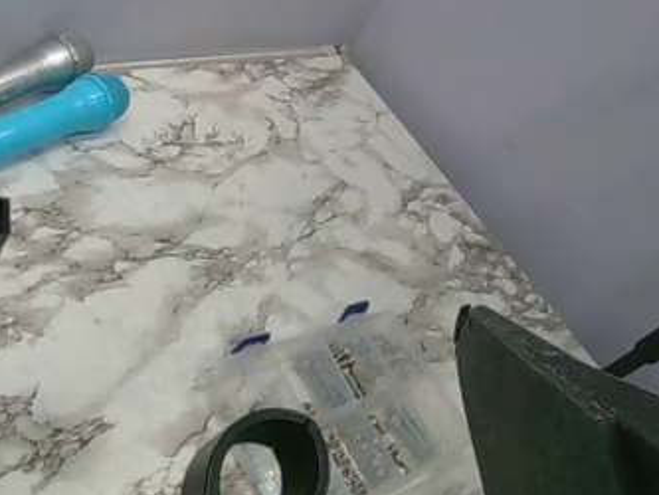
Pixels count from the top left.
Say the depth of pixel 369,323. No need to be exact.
720mm
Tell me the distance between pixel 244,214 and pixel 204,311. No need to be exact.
129mm
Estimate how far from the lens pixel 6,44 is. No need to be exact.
652mm
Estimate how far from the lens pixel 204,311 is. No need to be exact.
627mm
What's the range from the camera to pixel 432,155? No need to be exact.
1013mm
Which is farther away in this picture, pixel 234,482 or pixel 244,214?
pixel 244,214
